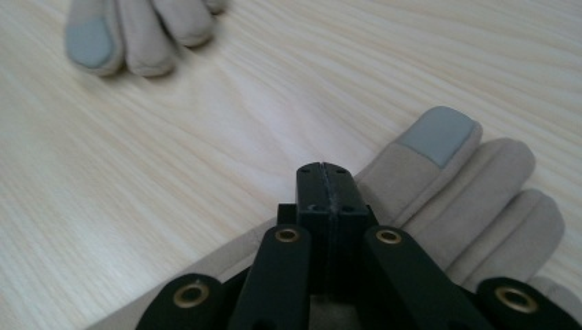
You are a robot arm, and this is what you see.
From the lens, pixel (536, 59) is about 14 centimeters away.
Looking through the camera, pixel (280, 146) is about 13 centimeters away.
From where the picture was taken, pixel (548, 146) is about 12 centimeters away.
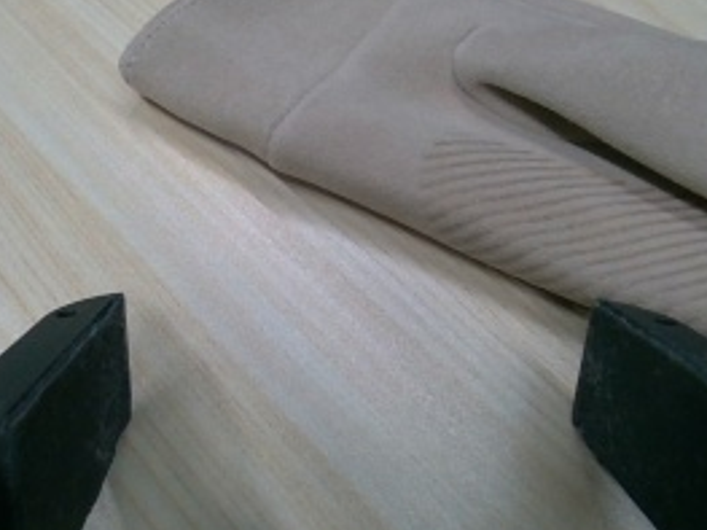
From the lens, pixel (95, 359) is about 7 centimeters away.
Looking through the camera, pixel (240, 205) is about 12 centimeters away.
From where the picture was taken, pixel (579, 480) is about 10 centimeters away.
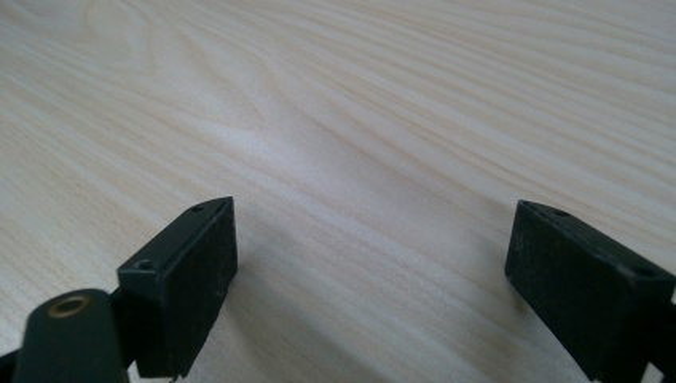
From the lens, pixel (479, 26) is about 16 centimeters away.
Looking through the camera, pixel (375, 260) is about 11 centimeters away.
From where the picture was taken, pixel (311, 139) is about 13 centimeters away.
